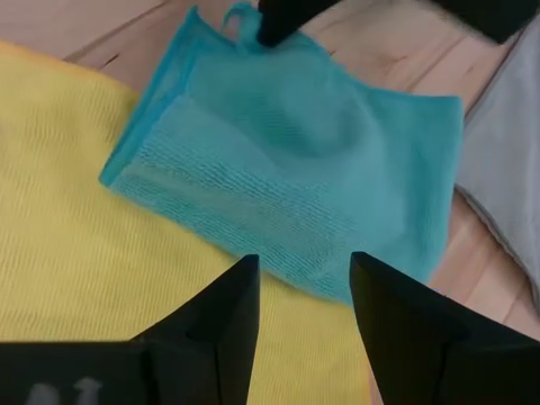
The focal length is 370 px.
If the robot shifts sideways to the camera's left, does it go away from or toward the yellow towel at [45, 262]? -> toward
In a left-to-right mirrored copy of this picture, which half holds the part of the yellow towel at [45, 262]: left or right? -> right
